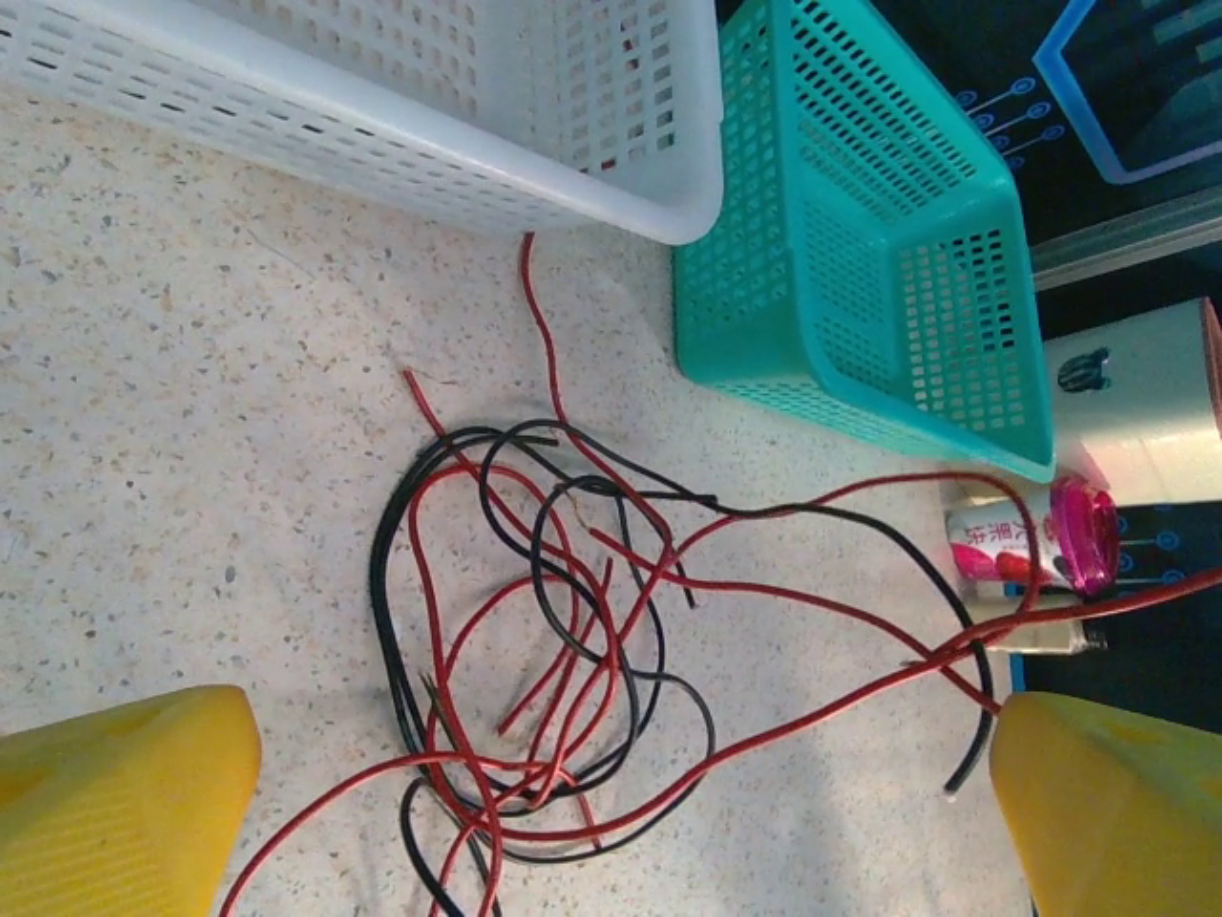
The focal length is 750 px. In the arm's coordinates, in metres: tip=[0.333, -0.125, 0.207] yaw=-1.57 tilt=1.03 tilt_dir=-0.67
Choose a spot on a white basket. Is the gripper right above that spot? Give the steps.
White basket: at (485, 153)
Where the gripper would land: (168, 684)
Offset right in the image: about 0.031 m
Offset up in the image: about 0.147 m
Image right, in the arm's axes = (cos(yaw), sin(yaw)) = (cos(-1.57), sin(-1.57)) = (0.001, -1.000)
Image up, in the arm's axes = (-sin(yaw), cos(yaw)) = (1.000, 0.001)
Move = offset right * image right + offset up * image up = 0.031 * (0.001, -1.000) + 0.147 * (1.000, 0.001) = (0.147, -0.031) m
New position = tip + move = (0.333, -0.125) + (0.147, -0.031) = (0.480, -0.156) m
Distance to move = sqrt(0.147^2 + (-0.031)^2) = 0.150 m
Lined up (within 0.02 m)? 0.150 >= 0.02, so no
